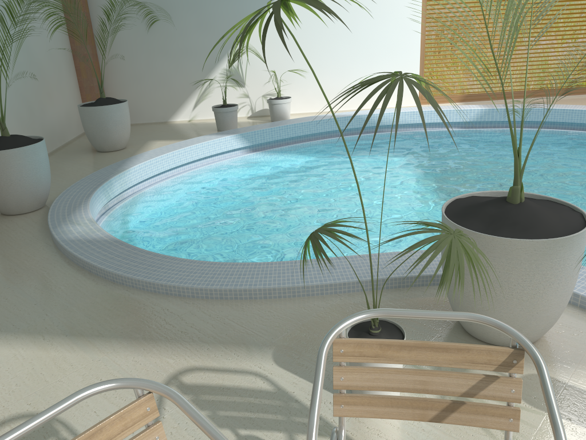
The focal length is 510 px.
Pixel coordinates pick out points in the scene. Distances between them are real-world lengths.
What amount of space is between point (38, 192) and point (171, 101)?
4.39 metres

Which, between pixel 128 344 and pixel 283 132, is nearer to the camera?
pixel 128 344

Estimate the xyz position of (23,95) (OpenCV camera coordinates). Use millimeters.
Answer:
(-3436, -1578, 6463)

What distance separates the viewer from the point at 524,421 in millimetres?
2069

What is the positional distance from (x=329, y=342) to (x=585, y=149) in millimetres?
6583

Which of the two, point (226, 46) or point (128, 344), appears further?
point (226, 46)

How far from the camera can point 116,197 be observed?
5784 millimetres

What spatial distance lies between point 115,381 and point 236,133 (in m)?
6.26

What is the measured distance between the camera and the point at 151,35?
27.4ft

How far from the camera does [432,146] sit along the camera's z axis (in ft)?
24.0

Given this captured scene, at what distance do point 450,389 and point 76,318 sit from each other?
2308 millimetres

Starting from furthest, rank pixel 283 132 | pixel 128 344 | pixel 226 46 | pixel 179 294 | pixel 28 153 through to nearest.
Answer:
pixel 226 46
pixel 283 132
pixel 28 153
pixel 179 294
pixel 128 344

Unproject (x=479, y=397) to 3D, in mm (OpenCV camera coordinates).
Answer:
(547, 520, 1485)

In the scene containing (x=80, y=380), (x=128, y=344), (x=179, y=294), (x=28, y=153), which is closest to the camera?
(x=80, y=380)

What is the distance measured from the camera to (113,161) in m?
6.53

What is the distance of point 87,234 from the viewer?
4.02m

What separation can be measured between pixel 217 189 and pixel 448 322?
12.5 ft

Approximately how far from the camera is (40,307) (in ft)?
10.3

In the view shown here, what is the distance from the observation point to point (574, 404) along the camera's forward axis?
2.14 metres

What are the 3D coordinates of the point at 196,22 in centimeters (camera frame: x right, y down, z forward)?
(-158, -324, 831)

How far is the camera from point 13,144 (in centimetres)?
460

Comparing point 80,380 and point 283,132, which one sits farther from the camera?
point 283,132

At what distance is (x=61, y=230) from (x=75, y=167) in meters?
2.47
